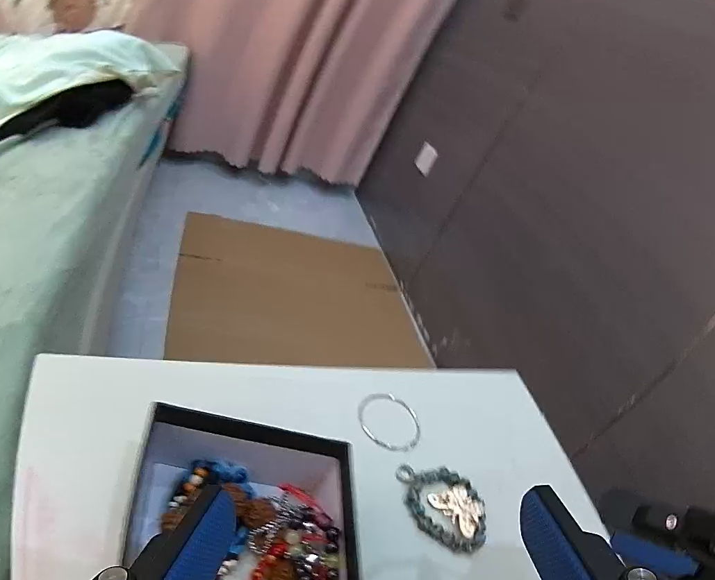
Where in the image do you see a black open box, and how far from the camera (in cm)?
[349, 515], 17.9 centimeters
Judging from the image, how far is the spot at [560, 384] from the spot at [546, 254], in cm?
~27.6 centimeters
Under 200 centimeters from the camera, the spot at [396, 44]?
yep
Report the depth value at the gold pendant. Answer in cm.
~26.3 centimeters
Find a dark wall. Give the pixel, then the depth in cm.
[615, 203], 70.5 centimeters
